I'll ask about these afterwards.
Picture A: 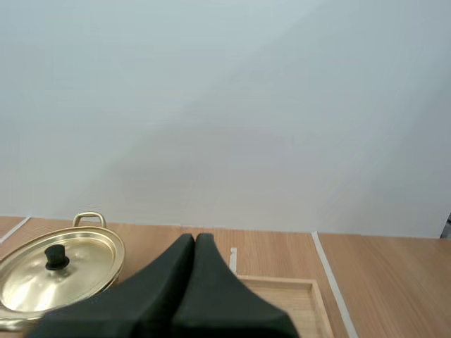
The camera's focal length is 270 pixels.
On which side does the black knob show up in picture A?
left
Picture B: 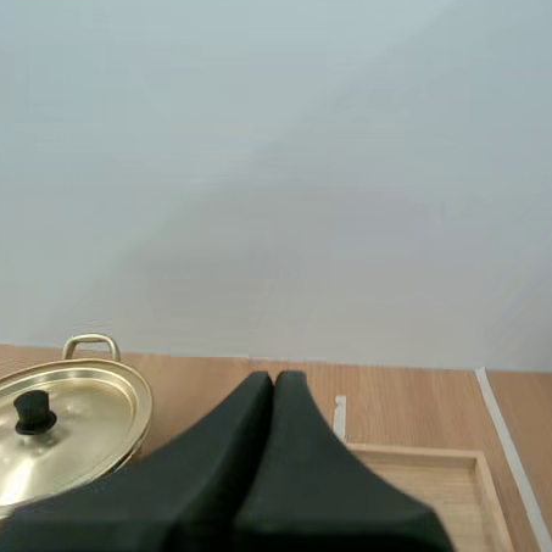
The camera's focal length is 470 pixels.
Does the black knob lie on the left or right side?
left
